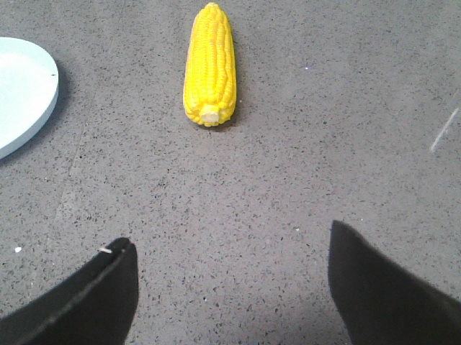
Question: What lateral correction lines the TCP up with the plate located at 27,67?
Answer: left: 22.4 cm

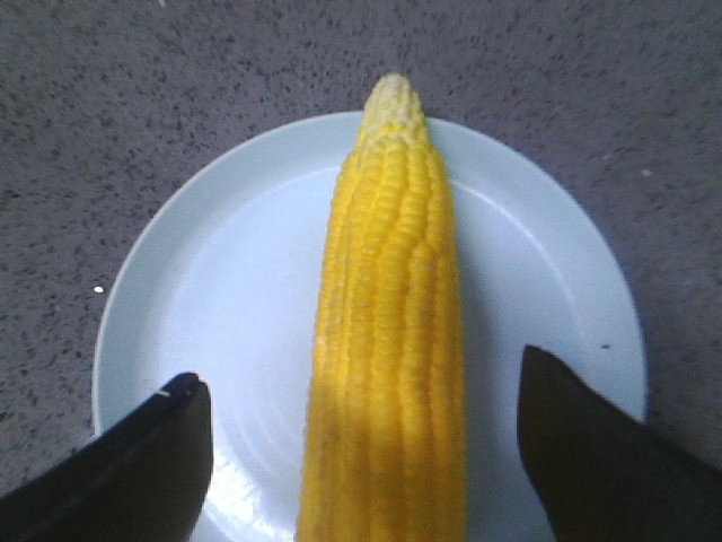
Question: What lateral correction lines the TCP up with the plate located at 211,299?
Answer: left: 5.9 cm

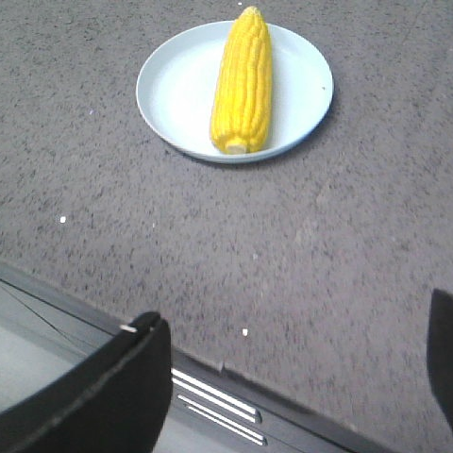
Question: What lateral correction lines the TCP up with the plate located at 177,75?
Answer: left: 12.0 cm

